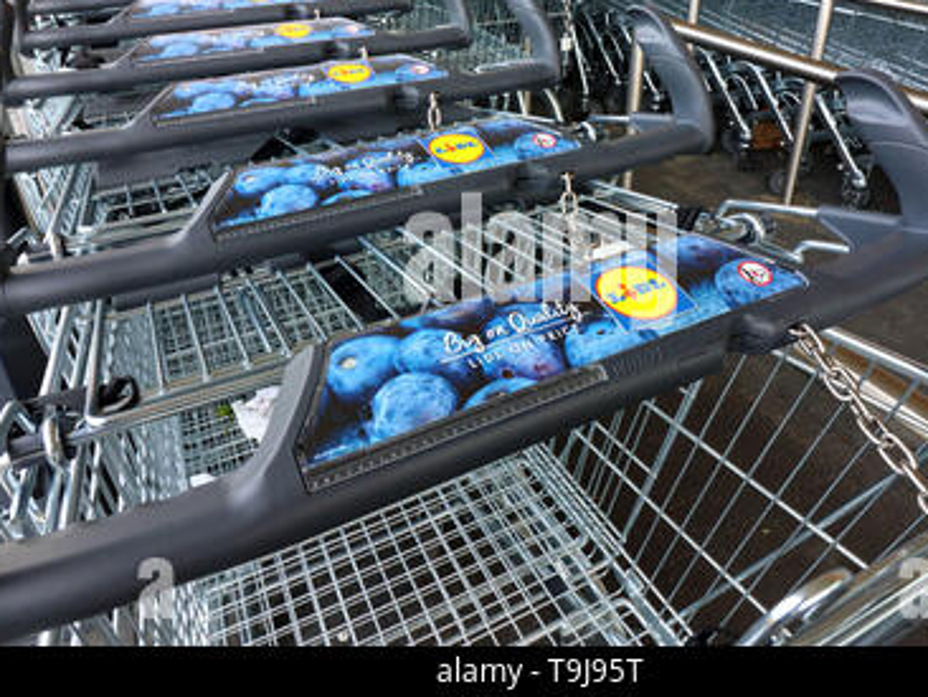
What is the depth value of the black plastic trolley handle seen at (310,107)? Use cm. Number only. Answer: 82.6
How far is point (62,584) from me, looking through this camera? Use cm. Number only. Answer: 43.1
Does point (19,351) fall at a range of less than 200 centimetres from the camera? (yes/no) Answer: Yes.
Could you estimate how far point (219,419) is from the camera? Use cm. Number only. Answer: 86.9
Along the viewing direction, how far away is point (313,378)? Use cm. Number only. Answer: 51.6
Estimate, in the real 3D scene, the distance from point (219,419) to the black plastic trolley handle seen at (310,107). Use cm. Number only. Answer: 30.0
